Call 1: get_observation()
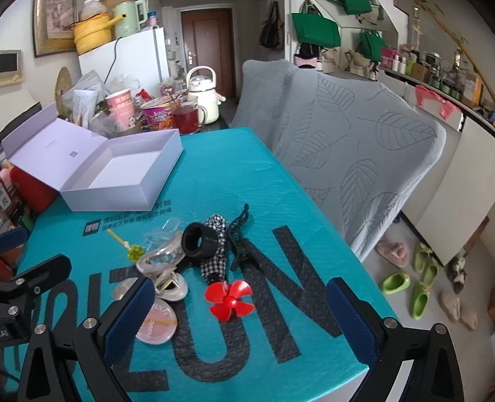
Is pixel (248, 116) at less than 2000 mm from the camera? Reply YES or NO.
YES.
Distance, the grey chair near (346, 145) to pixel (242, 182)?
Approx. 253 mm.
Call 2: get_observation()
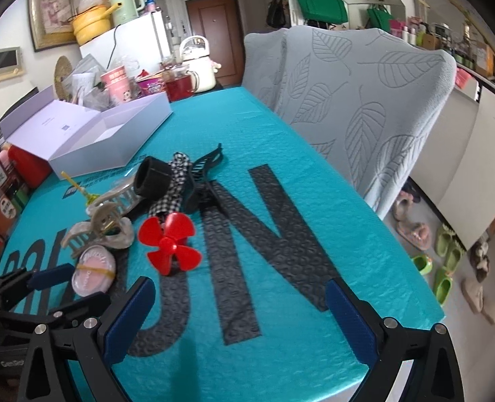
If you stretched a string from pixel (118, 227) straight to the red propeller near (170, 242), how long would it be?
Approx. 74 mm.
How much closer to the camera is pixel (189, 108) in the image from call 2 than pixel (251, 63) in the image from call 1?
452 mm.
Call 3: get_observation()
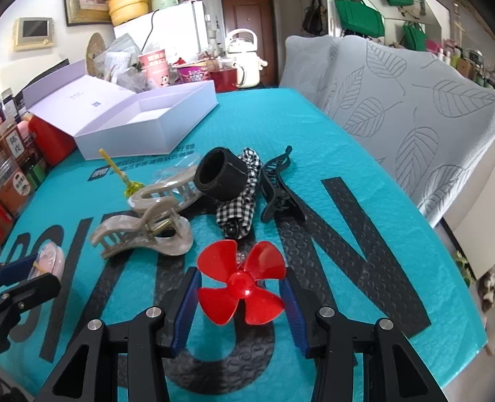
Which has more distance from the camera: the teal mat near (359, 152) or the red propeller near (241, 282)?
The teal mat.
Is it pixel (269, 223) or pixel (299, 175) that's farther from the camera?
Pixel (299, 175).
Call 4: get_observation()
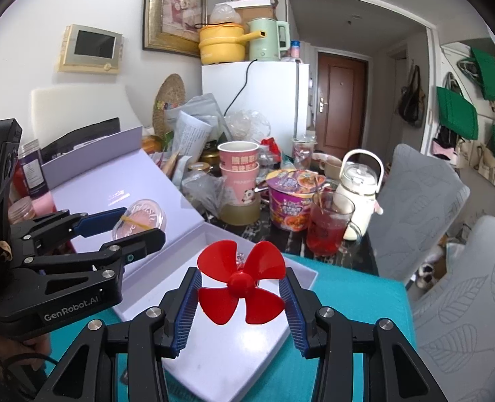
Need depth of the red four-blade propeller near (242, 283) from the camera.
Approx. 101 mm.
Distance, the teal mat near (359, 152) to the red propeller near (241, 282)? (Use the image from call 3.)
Approx. 229 mm.
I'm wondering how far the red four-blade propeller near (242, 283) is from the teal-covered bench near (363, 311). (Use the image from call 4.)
Approx. 272 mm.
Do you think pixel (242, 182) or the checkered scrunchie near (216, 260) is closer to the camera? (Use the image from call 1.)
The checkered scrunchie near (216, 260).
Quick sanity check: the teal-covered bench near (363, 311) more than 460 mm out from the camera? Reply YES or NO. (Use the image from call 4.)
NO.
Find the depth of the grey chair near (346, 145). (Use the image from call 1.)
Approx. 421 mm.
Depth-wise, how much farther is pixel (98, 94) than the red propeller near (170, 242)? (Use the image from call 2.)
Approx. 282 mm.
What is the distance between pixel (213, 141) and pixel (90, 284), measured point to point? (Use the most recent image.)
Approx. 537 mm.
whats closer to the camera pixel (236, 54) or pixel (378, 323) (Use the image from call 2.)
Pixel (378, 323).
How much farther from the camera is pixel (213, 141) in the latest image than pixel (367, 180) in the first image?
195 mm.
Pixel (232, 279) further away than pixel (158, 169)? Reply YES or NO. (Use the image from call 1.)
NO.
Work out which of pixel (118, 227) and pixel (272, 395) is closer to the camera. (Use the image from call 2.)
Pixel (272, 395).
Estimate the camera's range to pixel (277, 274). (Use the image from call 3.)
Approx. 104 mm.
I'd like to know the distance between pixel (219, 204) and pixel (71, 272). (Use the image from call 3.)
Approx. 168 mm.
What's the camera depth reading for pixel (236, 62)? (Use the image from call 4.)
Approx. 803 mm.
